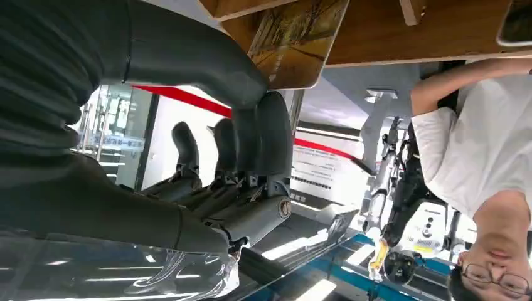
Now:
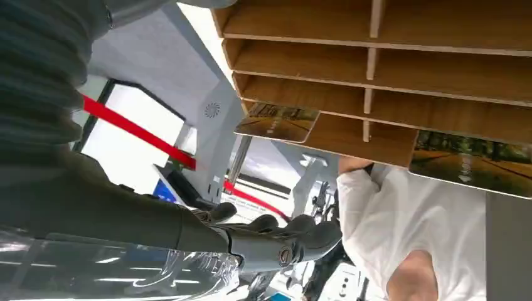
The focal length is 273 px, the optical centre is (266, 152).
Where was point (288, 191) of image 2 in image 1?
[357, 133]
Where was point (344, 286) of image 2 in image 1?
[429, 225]
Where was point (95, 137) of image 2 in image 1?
[162, 110]
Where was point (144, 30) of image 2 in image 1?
out of view
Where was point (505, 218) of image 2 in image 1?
out of view
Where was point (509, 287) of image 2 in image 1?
out of view
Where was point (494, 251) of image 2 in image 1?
out of view
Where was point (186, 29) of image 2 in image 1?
out of view
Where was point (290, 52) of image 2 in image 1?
out of view
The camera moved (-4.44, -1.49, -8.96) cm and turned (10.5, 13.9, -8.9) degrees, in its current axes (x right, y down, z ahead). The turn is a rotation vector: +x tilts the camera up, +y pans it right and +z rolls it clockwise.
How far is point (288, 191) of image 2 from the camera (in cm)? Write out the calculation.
Match in image 1: (357, 133)
Lens distortion: small
Corrected for the turn = (357, 133) rotated by (-10.5, -13.9, 8.9) degrees = (286, 192)
Shift in x = 286 - 288 = -2 px, too small to triangulate
Estimated depth: about 764.9 cm
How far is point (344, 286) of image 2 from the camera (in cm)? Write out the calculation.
Match in image 1: (429, 225)
Lens distortion: small
Corrected for the turn = (429, 225) rotated by (-10.5, -13.9, 8.9) degrees = (341, 290)
Shift in y = 290 - 286 = 4 px, too small to triangulate
Estimated depth: about 184.8 cm
